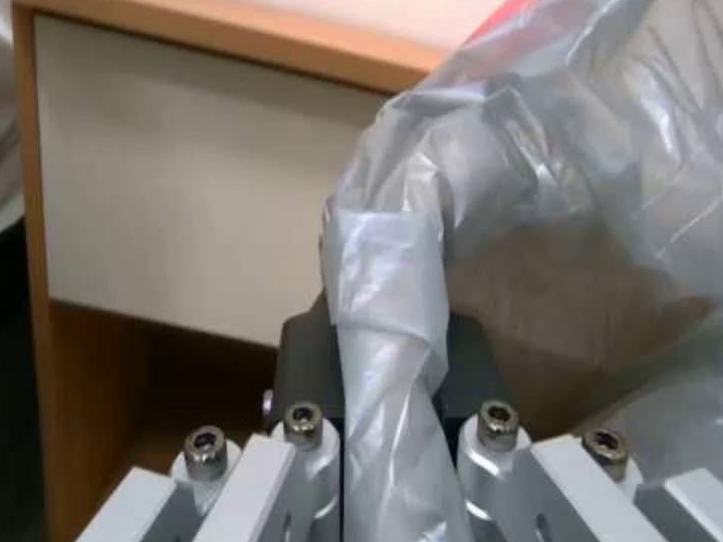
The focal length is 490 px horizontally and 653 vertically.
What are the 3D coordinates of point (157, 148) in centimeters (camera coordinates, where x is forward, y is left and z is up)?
(30.0, 12.8, 5.8)

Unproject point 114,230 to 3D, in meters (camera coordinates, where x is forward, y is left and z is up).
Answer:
(0.314, 0.163, 0.020)

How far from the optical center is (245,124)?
0.972 ft

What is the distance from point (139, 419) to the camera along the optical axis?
1.904 feet

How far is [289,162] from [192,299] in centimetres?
9.9

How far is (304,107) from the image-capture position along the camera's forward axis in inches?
11.56

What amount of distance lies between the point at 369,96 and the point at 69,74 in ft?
0.598

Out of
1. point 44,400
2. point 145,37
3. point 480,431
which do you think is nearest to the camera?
point 480,431

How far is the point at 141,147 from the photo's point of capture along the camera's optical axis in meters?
0.300

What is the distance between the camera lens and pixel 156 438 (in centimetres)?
56.6

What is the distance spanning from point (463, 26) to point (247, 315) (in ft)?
1.312

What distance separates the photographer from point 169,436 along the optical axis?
22.60 inches

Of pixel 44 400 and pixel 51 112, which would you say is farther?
pixel 44 400

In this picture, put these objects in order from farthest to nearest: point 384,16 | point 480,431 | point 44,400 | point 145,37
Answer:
point 384,16 > point 44,400 > point 145,37 > point 480,431

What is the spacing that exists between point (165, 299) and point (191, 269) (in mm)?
26

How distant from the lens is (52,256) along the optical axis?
1.060ft

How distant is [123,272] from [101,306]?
1.05 inches

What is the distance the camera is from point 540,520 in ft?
0.275

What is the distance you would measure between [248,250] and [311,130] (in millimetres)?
72

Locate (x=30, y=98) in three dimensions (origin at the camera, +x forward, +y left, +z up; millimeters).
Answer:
(294, 207, 81)

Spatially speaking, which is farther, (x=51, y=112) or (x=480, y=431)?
(x=51, y=112)

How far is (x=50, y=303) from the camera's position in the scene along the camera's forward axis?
1.124 ft

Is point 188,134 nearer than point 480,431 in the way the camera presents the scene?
No
